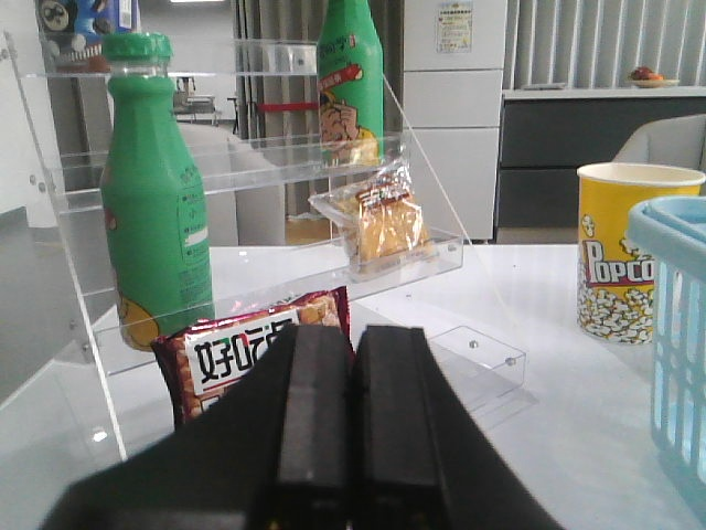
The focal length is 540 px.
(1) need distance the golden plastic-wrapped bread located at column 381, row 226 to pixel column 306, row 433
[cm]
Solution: 41.6
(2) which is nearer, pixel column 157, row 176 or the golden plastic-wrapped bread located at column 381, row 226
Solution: pixel column 157, row 176
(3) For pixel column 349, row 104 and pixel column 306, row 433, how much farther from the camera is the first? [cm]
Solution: 43.9
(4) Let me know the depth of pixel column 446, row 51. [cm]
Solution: 307.2
